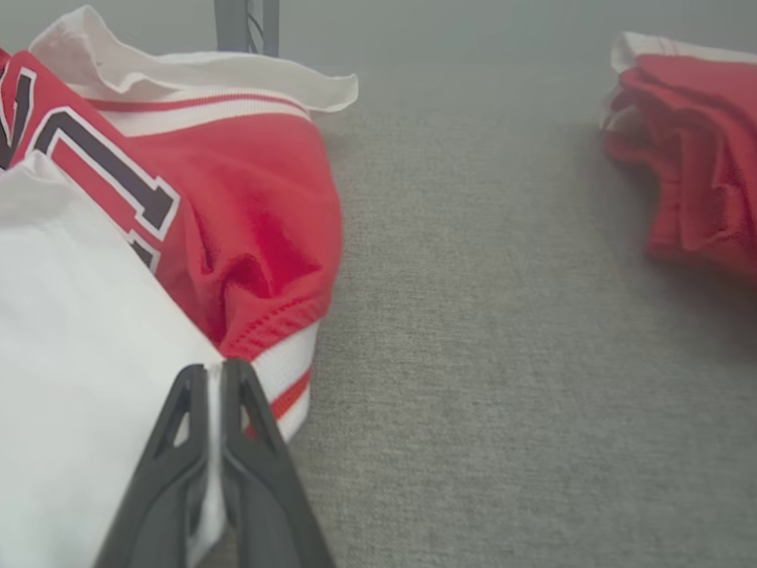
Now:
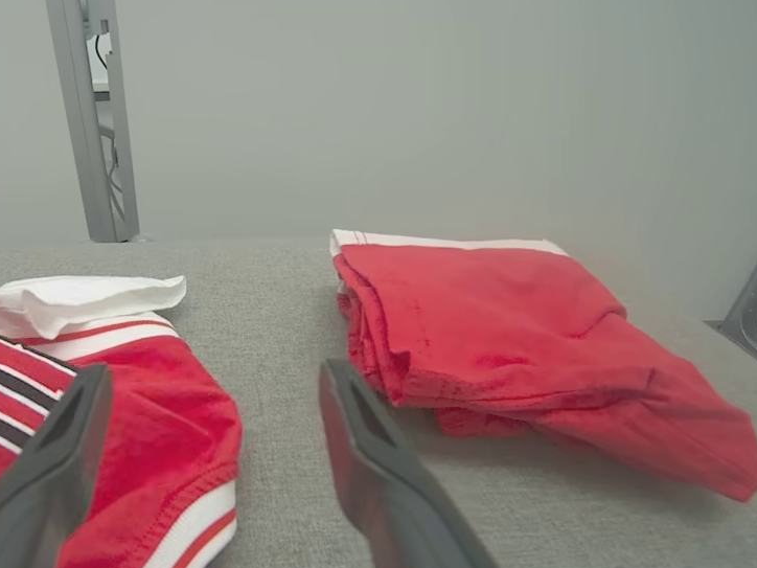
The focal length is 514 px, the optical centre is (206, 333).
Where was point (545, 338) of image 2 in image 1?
out of view
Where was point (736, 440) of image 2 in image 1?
out of view
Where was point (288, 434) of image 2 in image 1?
[562, 315]
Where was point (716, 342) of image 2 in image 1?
out of view
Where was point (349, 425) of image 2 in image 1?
on the gripper
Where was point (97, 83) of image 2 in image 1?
out of view
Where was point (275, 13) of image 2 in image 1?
out of view
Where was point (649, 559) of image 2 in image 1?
out of view
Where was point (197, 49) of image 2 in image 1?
out of view
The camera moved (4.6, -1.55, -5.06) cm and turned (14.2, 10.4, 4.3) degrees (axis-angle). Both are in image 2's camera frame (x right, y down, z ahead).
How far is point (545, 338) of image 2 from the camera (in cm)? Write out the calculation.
Match in image 1: out of view, so can't triangulate
Depth by eye ≈ 21.4 cm
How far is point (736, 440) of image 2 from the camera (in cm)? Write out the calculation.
Match in image 1: out of view, so can't triangulate
Depth by eye ≈ 16.9 cm
